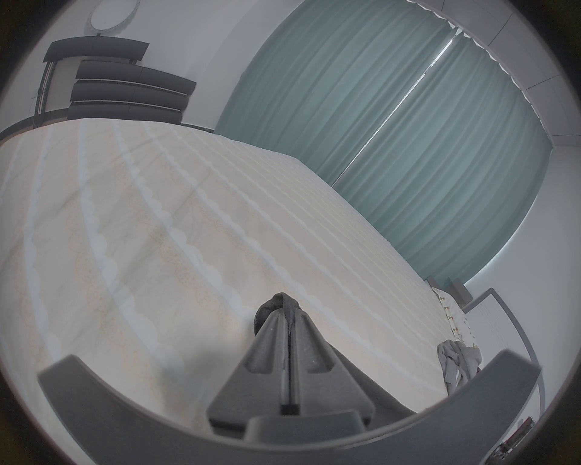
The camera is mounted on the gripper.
Euclidean distance the surface at (308, 160) to the surface at (211, 231) ... 137.6 cm
the surface at (308, 160) camera depth ... 135.6 cm
more distant of the surface at (369, 125) / the surface at (283, 98) ... the surface at (283, 98)
which farther the surface at (416, 333) vs the surface at (211, 231) ... the surface at (416, 333)
